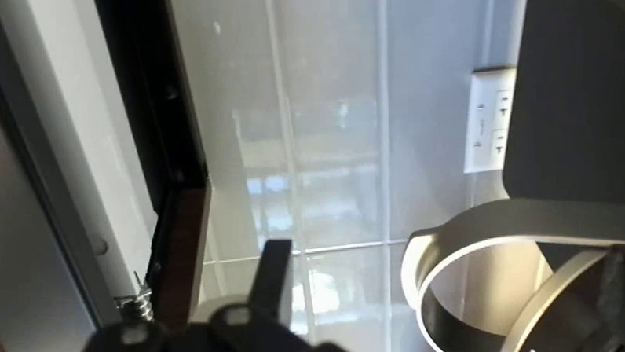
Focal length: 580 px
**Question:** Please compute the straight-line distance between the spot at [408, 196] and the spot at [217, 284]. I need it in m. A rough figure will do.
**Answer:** Around 0.26 m.

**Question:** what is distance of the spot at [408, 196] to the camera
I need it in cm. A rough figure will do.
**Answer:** Around 67 cm.

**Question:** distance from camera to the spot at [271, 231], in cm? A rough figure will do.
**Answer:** Around 69 cm.

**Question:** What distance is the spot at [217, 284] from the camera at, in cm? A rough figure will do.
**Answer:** Around 73 cm.

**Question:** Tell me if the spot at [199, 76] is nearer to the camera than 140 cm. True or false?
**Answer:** True.

